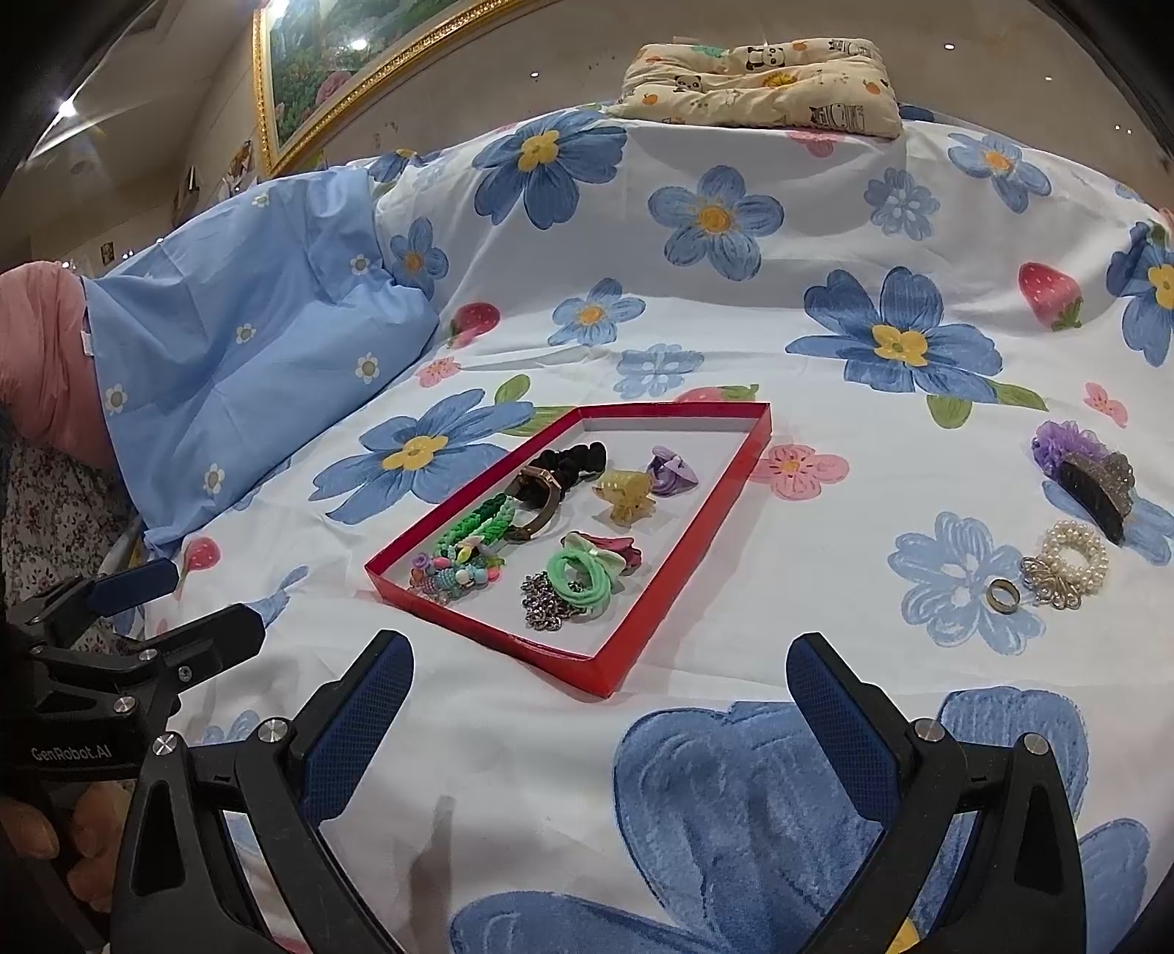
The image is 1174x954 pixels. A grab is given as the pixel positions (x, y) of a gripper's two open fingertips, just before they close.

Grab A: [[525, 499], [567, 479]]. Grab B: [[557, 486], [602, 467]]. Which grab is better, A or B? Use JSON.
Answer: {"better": "A", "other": "finger_hits_object"}

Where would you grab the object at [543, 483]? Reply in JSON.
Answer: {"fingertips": [[526, 498], [564, 479]]}

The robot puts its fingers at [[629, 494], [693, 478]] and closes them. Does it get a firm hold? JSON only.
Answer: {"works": false, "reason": "slips"}

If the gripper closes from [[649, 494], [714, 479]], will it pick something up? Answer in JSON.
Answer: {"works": false, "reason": "slips"}

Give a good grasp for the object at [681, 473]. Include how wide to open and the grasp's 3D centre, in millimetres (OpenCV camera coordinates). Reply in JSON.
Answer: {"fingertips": [[641, 479], [703, 461]], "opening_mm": 53, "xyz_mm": [60, -26, 349]}

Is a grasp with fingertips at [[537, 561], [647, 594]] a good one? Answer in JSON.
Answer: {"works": true}

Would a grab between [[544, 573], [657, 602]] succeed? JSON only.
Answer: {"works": false, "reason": "blocked"}

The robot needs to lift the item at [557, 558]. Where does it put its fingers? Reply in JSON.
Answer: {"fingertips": [[538, 561], [648, 591]]}

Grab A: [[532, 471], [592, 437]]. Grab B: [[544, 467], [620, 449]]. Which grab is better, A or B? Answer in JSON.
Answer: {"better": "B", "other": "misses"}

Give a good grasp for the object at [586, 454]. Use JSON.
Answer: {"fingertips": [[553, 475], [611, 443]]}

